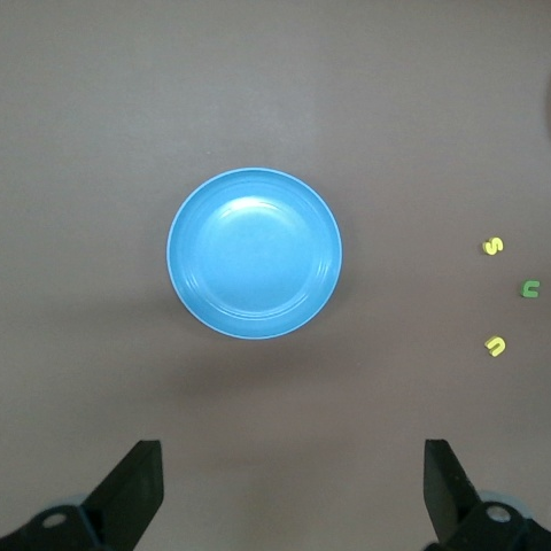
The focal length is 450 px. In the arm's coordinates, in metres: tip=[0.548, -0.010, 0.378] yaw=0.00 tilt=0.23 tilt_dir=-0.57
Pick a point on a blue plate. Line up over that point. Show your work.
Blue plate: at (255, 254)
Spot straight below the gripper: (253, 269)
Offset right in the image: about 0.004 m
Offset up in the image: about 0.018 m
Image right, in the arm's axes = (cos(yaw), sin(yaw)) = (cos(0.00), sin(0.00)) = (1.000, 0.000)
Image up, in the arm's axes = (-sin(yaw), cos(yaw)) = (0.000, 1.000)
Move = offset right * image right + offset up * image up = 0.004 * (1.000, 0.000) + 0.018 * (0.000, 1.000) = (0.004, 0.018) m
Goal = tip + move = (0.548, -0.010) + (0.004, 0.018) = (0.552, 0.008) m
Distance to move = sqrt(0.004^2 + 0.018^2) = 0.018 m
Lined up before moving (within 0.02 m)? 0.018 < 0.02, so yes
